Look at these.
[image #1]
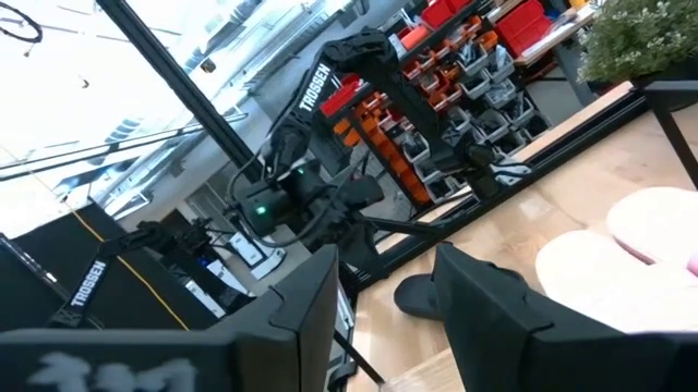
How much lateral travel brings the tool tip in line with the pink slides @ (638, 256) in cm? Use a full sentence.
Compared with the fingertips, the pink slides @ (638, 256) sits off to the side by 24.9 cm to the right.
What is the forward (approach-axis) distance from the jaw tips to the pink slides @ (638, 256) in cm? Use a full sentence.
In the gripper's forward direction, the gap from the tips to the pink slides @ (638, 256) measures 18.1 cm.
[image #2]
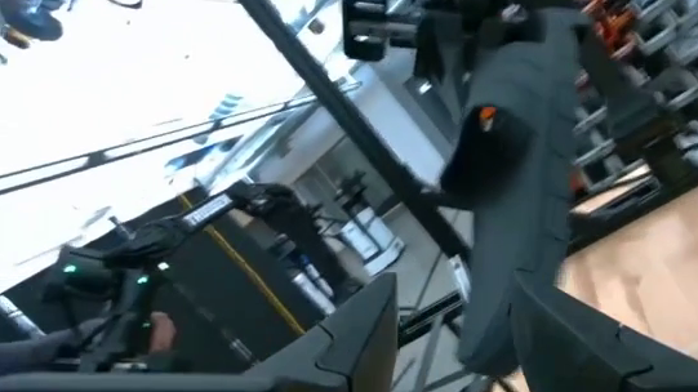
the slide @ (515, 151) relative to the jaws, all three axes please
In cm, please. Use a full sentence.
Measured from the fingertips in the gripper frame, the slide @ (515, 151) lies 4.5 cm to the right, 1.0 cm up and 12.6 cm forward.
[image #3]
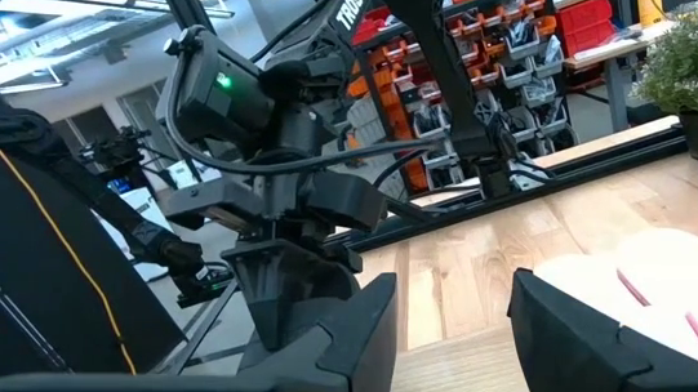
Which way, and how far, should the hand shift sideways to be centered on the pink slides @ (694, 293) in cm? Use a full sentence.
For the fingers to line up with the pink slides @ (694, 293), the hand should shift 17.7 cm to the right.
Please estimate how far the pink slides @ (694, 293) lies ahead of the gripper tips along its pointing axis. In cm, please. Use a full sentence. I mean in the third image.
Counting only the direction the gripper points, the pink slides @ (694, 293) is ahead of the jaw tips by 14.4 cm.
